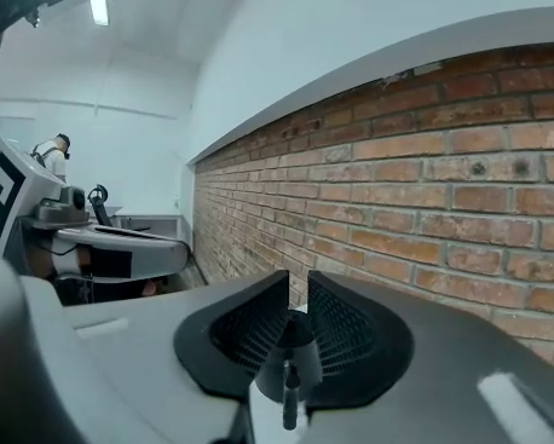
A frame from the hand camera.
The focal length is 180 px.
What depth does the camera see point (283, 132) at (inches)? About 27.5 inches.
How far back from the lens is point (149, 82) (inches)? Around 79.5 inches.
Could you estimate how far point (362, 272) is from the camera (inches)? About 17.7 inches.
